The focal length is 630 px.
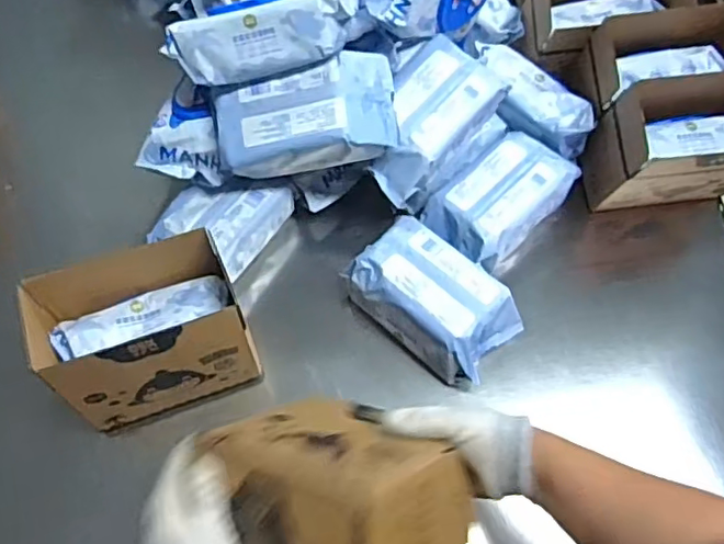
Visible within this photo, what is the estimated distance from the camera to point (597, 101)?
2.557ft

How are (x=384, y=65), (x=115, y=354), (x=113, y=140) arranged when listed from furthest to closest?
(x=113, y=140) → (x=384, y=65) → (x=115, y=354)

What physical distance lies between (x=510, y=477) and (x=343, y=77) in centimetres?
43.4

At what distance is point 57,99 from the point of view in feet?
2.939

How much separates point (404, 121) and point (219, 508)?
44.8cm

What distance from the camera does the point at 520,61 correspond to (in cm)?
82.7

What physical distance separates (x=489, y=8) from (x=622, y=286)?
1.349 feet

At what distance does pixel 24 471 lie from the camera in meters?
0.689

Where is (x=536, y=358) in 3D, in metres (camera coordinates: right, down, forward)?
(0.208, 0.102, 0.754)

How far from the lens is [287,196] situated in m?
0.778

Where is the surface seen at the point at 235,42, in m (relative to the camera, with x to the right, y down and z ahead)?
(-0.132, -0.239, 0.661)

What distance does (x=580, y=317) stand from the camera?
776 millimetres

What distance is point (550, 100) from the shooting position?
79.0 cm

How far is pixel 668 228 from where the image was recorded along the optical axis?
0.849 metres

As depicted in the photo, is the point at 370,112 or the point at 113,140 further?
the point at 113,140

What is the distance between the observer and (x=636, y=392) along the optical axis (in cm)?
71.2

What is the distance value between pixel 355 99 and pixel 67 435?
1.594 ft

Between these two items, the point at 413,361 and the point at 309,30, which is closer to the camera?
the point at 309,30

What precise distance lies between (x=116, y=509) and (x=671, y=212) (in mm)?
784

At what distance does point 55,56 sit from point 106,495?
62.1 cm

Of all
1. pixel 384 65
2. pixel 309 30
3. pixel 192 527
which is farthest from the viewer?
pixel 384 65

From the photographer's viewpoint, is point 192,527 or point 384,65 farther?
point 384,65

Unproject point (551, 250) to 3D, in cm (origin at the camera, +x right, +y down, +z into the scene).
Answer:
(24.8, -2.8, 83.1)
